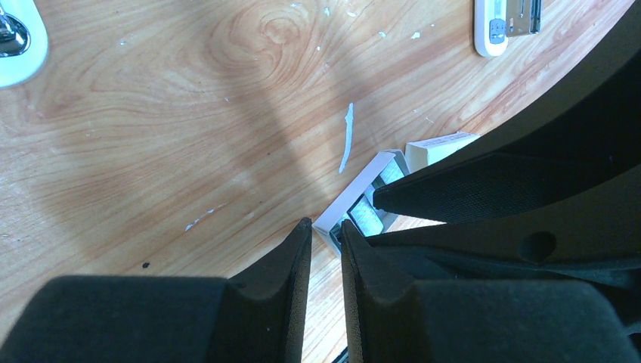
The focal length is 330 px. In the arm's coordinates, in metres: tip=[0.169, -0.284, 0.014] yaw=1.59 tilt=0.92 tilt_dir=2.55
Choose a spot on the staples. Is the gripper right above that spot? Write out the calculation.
Staples: at (369, 217)
Going straight down, the gripper lands at: (322, 224)
Offset right in the picture ≈ 0.024 m
Offset up in the picture ≈ 0.002 m
Picture right, in the arm's axes = (cos(yaw), sin(yaw)) = (cos(1.59), sin(1.59)) = (-0.019, 1.000)
Picture up, in the arm's axes = (-sin(yaw), cos(yaw)) = (-1.000, -0.019)
Move = offset right * picture right + offset up * picture up = 0.024 * (-0.019, 1.000) + 0.002 * (-1.000, -0.019) = (-0.002, 0.024) m
Goal = tip + move = (0.169, -0.284) + (-0.002, 0.024) = (0.167, -0.260) m
Length of the move = sqrt((-0.002)^2 + 0.024^2) = 0.024 m
Lined up (within 0.02 m)? 0.024 >= 0.02, so no
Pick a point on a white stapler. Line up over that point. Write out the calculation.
White stapler: at (503, 23)
Going straight down, the gripper lands at: (322, 224)
Offset right in the picture ≈ 0.128 m
Offset up in the picture ≈ 0.111 m
Picture right, in the arm's axes = (cos(yaw), sin(yaw)) = (cos(1.59), sin(1.59)) = (-0.019, 1.000)
Picture up, in the arm's axes = (-sin(yaw), cos(yaw)) = (-1.000, -0.019)
Move = offset right * picture right + offset up * picture up = 0.128 * (-0.019, 1.000) + 0.111 * (-1.000, -0.019) = (-0.113, 0.126) m
Goal = tip + move = (0.169, -0.284) + (-0.113, 0.126) = (0.056, -0.158) m
Length of the move = sqrt((-0.113)^2 + 0.126^2) = 0.169 m
Lined up before the move (within 0.02 m)? 0.169 >= 0.02, so no
